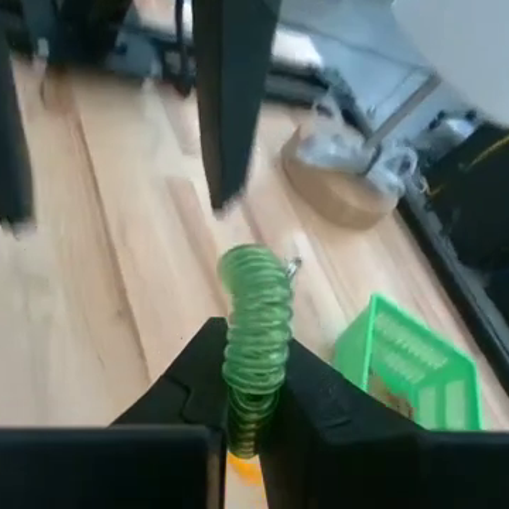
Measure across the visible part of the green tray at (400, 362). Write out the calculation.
Actual size ≈ 11.8 cm
Edge pixels: (348, 326), (481, 417)
Size in the image = √((481 - 348)² + (417 - 326)²) = 161 px
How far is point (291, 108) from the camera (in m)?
0.587
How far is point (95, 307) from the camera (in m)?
0.312
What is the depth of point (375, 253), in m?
0.500
